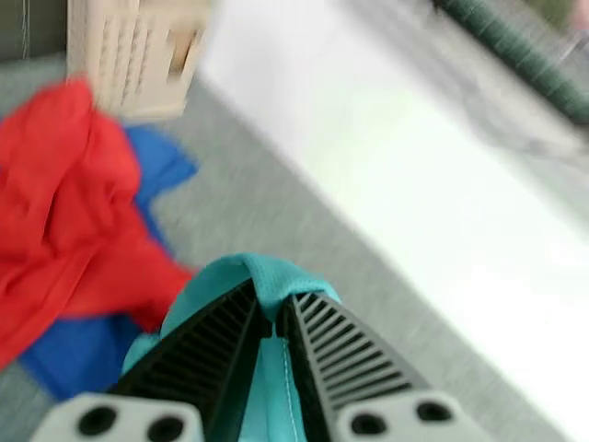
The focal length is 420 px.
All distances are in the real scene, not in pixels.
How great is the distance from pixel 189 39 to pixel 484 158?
354 mm

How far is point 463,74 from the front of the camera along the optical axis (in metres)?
0.441

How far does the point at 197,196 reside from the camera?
1.656 ft

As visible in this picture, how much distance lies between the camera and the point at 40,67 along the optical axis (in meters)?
0.489

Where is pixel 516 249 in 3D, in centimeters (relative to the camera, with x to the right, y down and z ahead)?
(26.4, 3.7, 48.4)

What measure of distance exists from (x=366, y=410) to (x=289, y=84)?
1.710 ft

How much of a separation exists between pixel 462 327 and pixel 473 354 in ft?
0.150

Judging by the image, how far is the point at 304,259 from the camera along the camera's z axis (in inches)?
20.86

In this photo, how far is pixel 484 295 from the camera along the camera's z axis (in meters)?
0.530

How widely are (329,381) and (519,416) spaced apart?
2.001ft

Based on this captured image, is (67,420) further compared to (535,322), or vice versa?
(535,322)

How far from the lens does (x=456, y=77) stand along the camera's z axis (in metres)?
0.446

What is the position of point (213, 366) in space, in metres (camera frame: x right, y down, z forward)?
(-0.016, 0.033, 0.092)

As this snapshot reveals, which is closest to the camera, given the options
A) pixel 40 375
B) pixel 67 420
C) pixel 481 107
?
pixel 67 420

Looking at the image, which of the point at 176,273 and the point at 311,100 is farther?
the point at 311,100

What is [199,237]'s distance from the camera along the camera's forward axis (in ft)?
1.562

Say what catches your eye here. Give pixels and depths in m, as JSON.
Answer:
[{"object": "pale slatted crate", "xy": [138, 55], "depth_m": 0.446}, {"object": "red shirt", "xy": [64, 212], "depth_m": 0.367}, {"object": "blue shirt", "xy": [161, 166], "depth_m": 0.485}]

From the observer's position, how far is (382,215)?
0.560 meters
